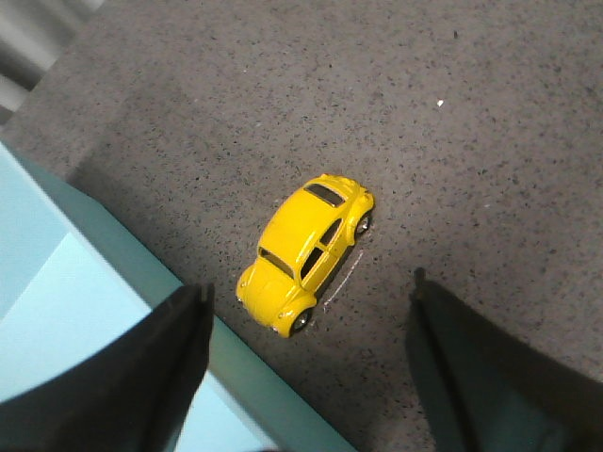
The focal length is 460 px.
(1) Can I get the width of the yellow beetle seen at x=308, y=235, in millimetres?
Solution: 48 mm
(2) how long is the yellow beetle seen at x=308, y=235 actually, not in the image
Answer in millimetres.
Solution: 102 mm
